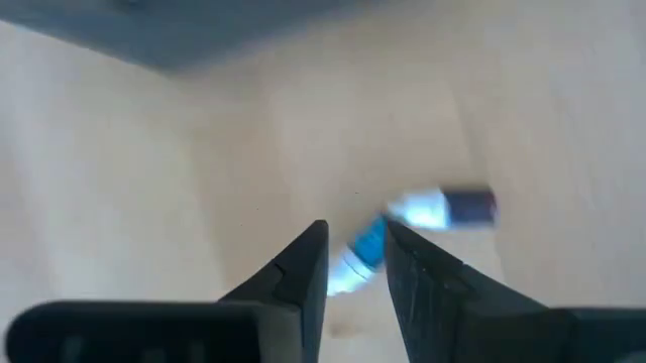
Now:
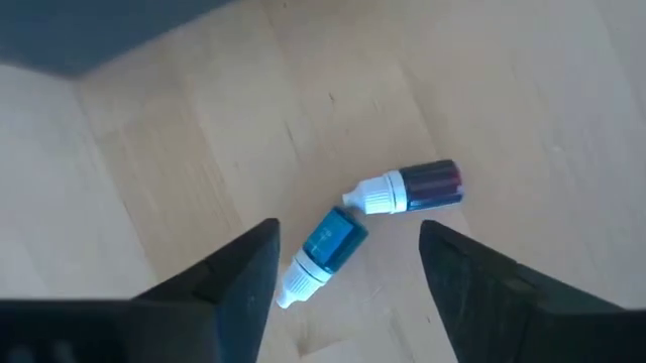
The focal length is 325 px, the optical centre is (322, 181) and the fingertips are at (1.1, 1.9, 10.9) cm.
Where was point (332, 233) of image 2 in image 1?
[378, 236]
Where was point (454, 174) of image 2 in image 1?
[491, 201]
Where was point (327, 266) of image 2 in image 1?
[370, 265]
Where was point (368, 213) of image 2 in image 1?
[412, 224]
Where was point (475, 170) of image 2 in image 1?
[512, 198]
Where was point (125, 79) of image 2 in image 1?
[213, 80]
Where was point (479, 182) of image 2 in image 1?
[514, 209]
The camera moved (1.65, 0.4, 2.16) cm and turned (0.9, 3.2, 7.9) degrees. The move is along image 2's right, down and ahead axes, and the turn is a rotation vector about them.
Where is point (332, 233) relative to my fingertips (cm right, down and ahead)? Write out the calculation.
In image 1: (378, 236)
Lens distortion: small
Without the rotation = (378, 236) rotated by (-0.9, -3.2, -7.9) degrees = (367, 234)
Shift in x = 367 − 332 = 35 px
Pixels from centre = 367 − 322 = 45 px
Depth = (focal length × move right − pixels from centre × move ahead) / shift = (325 × 1.65 − 45 × 2.16) / 35 = (536.25 − 97.2) / 35 = 439.05 / 35 = 12.5 cm
Right of the camera = (x − centre x) × depth / focal length = (332 − 322) × 12.5 / 325 = 0.4 cm
Down from the camera = (y − centre y) × depth / focal length = (233 − 181) × 12.5 / 325 = 2.0 cm
From the fingertips = (right, down, depth) − fingertips = (0.4, 2.0, 12.5) − (1.1, 1.9, 10.9) = (-0.7, 0.1, 1.6) cm
Between the fingers? maybe
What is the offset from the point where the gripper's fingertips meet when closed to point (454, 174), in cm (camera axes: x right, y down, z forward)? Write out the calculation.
In image 1: (491, 201)
Lens distortion: small
Without the rotation = (491, 201) rotated by (-0.9, -3.2, -7.9) degrees = (470, 184)
Shift in x = 470 − 454 = 16 px
Pixels from centre = 470 − 322 = 148 px
Depth = (focal length × move right − pixels from centre × move ahead) / shift = (325 × 1.65 − 148 × 2.16) / 16 = (536.25 − 319.68) / 16 = 216.57 / 16 = 13.5 cm
Right of the camera = (x − centre x) × depth / focal length = (454 − 322) × 13.5 / 325 = 5.5 cm
Down from the camera = (y − centre y) × depth / focal length = (174 − 181) × 13.5 / 325 = -0.3 cm
From the fingertips = (right, down, depth) − fingertips = (5.5, -0.3, 13.5) − (1.1, 1.9, 10.9) = (4.4, -2.2, 2.6) cm
Between the fingers? no
